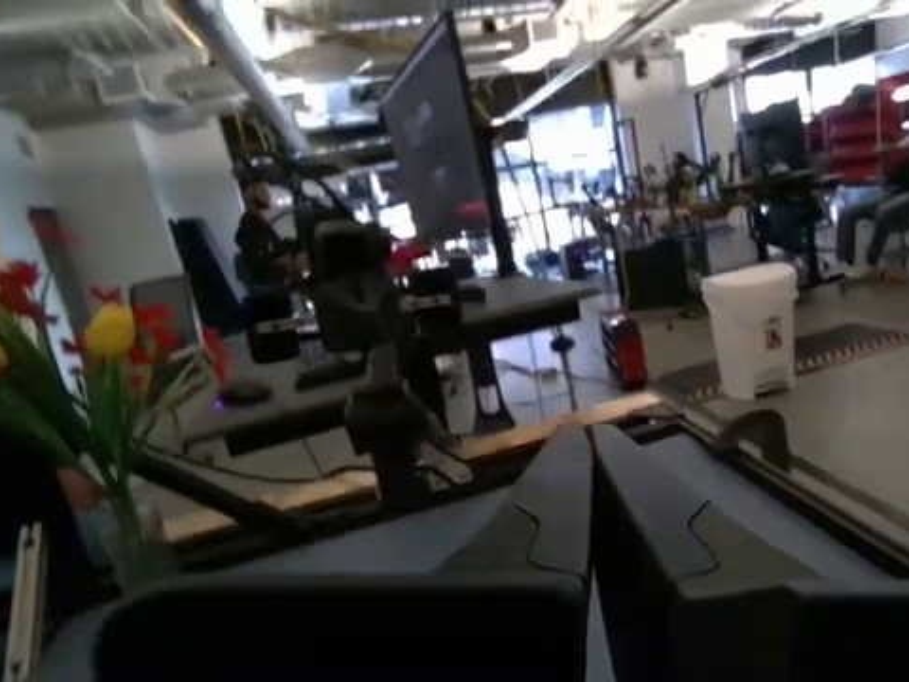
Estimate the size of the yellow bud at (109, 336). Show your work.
True size ≈ 4.6 cm
Edge pixels: (109, 304), (109, 357)
Size in pixels = 357 - 304 = 53 px
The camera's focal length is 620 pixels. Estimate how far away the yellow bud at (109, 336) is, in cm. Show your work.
Depth = focal length × true size / size in pixels = 620 × 4.6 / 53 = 53.8 cm
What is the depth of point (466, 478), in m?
0.756
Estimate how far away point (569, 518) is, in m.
0.070
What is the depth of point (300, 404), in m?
1.059
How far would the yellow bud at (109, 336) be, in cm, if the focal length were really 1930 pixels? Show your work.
Depth = focal length × true size / size in pixels = 1930 × 4.6 / 53 = 167.5 cm
